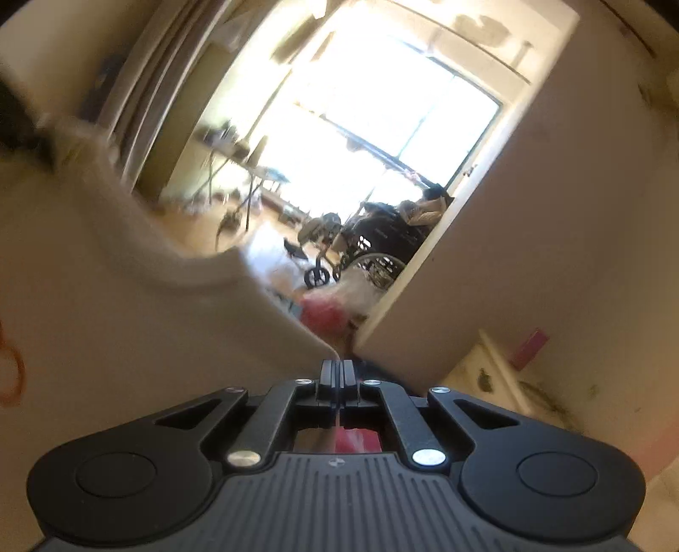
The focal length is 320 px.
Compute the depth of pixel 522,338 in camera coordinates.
approximately 1265 mm

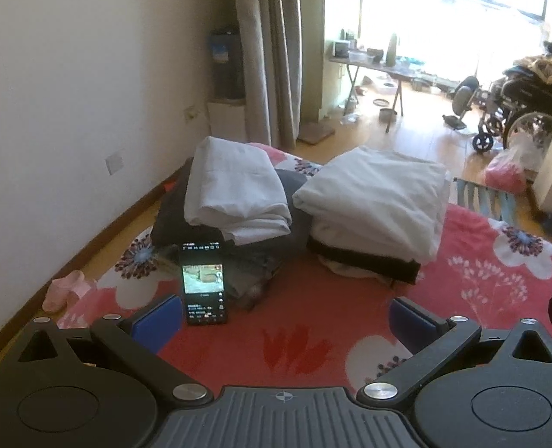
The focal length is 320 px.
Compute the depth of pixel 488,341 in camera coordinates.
approximately 84 mm

